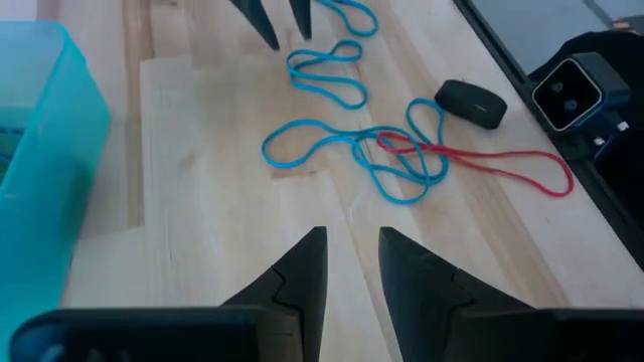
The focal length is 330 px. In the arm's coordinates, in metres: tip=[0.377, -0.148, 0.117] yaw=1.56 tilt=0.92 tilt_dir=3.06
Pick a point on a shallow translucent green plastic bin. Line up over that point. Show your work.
Shallow translucent green plastic bin: at (54, 115)
Spot straight below the gripper: (327, 307)
Error right in the image ~ -0.161 m
Error up in the image ~ 0.089 m
Image right, in the arm's axes = (cos(yaw), sin(yaw)) = (cos(1.56), sin(1.56)) = (0.011, 1.000)
Image up, in the arm's axes = (-sin(yaw), cos(yaw)) = (-1.000, 0.011)
Move = error right * image right + error up * image up = -0.161 * (0.011, 1.000) + 0.089 * (-1.000, 0.011) = (-0.091, -0.160) m
New position = tip + move = (0.377, -0.148) + (-0.091, -0.160) = (0.286, -0.308) m
Length of the move = sqrt((-0.091)**2 + (-0.160)**2) = 0.184 m
Lined up to begin with (within 0.02 m)? 0.184 >= 0.02, so no
